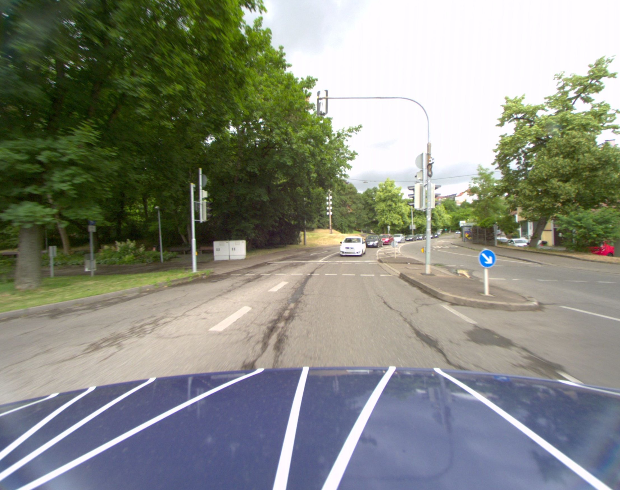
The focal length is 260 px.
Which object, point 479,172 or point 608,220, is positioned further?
point 479,172

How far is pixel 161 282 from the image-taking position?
9.79 m

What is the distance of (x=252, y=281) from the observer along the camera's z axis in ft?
33.2

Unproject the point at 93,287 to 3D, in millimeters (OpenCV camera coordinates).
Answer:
(-8239, 1594, 9621)

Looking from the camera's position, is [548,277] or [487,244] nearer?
[548,277]

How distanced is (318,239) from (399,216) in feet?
92.3

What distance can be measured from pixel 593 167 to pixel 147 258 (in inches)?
1071

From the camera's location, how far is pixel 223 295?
7616 mm

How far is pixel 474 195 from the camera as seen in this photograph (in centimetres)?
2878

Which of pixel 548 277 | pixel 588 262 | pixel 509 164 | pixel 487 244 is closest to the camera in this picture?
pixel 548 277

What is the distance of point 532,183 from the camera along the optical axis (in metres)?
16.0

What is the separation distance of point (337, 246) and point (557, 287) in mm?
26577

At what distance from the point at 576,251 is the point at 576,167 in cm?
474

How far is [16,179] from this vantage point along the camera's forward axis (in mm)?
7880

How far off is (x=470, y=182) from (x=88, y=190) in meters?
32.3

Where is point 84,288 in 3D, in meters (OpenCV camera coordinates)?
(-8.24, 1.60, 9.25)

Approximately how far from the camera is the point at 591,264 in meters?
12.1

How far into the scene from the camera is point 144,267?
55.8 ft

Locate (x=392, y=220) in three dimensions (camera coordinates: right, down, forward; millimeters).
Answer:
(20005, -6025, 62243)

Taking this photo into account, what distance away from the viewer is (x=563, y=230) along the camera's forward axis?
1400 centimetres

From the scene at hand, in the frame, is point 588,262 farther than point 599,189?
No

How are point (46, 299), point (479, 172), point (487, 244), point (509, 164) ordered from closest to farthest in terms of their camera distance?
point (46, 299)
point (509, 164)
point (487, 244)
point (479, 172)

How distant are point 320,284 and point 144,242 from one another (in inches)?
1475
